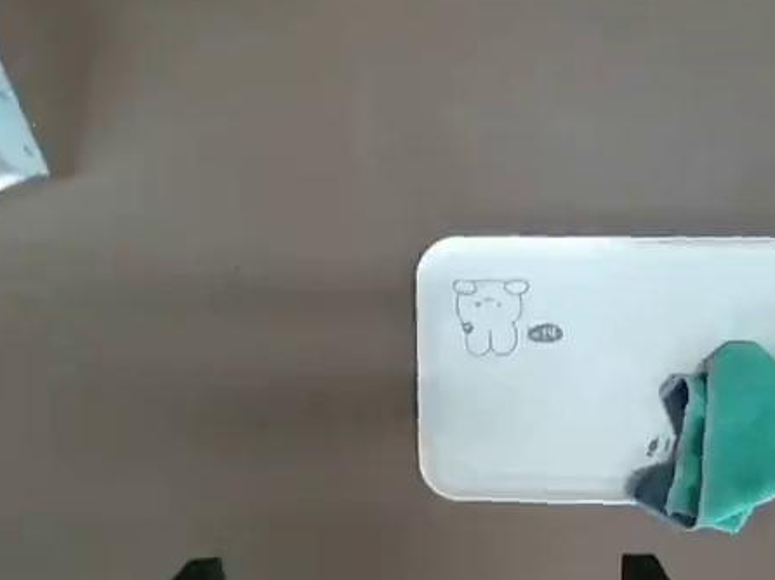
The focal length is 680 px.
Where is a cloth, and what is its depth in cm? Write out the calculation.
Location: (760, 435)
Edge pixels: (682, 375), (767, 500)
Size in the image = √((767 − 682)² + (500 − 375)²) = 151 px
Physical size ≈ 11.2 cm
Distance = focal length × physical size ÷ size in the image = 680 × 11.2 ÷ 151 = 50.4 cm
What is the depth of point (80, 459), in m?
0.587
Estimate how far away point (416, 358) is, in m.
0.555
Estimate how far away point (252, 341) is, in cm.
56.1
